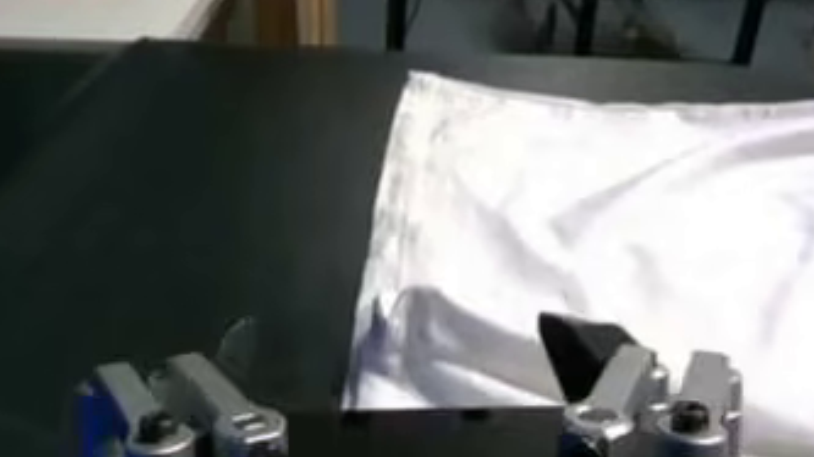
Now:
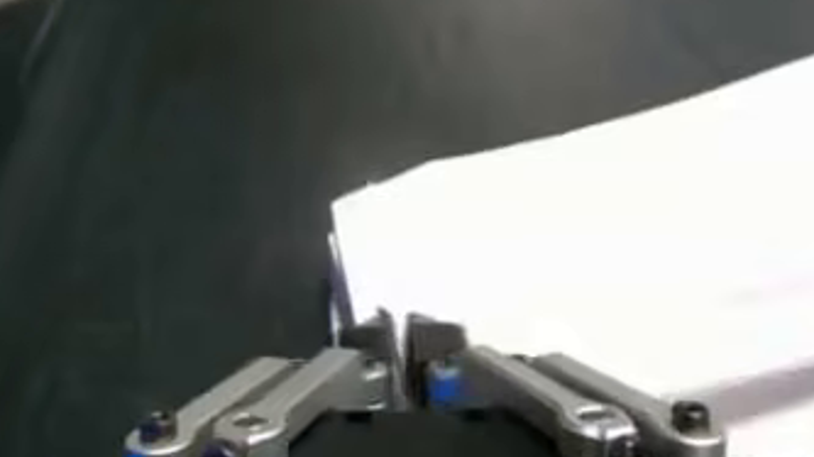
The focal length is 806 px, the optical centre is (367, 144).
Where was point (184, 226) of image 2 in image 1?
[141, 329]
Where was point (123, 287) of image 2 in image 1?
[51, 373]
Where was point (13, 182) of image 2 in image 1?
out of view
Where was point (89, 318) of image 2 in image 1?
[0, 395]
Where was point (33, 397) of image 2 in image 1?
out of view
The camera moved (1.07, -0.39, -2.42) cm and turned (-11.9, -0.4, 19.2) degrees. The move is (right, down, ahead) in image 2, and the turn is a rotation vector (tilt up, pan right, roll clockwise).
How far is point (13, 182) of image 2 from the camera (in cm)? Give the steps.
In image 1: out of view, so can't triangulate
Depth by eye ≈ 41.2 cm
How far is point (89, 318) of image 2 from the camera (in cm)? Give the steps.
In image 1: (0, 395)
Lens distortion: small
Corrected for the turn = (0, 395) rotated by (11.9, 0.4, -19.2) degrees = (97, 321)
Disparity in x = 97 - 89 = 8 px, too small to triangulate
Depth by eye ≈ 32.4 cm
